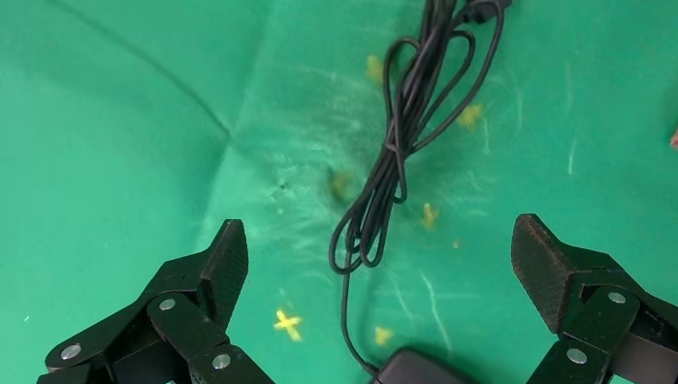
Q1. For this image, determine the depth of the surface at (373, 345). Use centimetres.
A1. 25.2

Q2. What's the camera depth reading for the black mouse at (428, 382) (centimetres)?
A2. 24.8

Q3. Has the surface at (609, 242) got more than 50 cm of space between it and the camera?
A3. no

Q4. The surface at (645, 355) or the surface at (367, 183), farther from camera?
A4. surface at (367, 183)

Q5. Estimate the camera's range to the surface at (464, 27). Use centimetres.
A5. 21.3

Q6. distance the surface at (609, 242) and the black mouse at (428, 382)
Use centimetres.
A6. 14.0

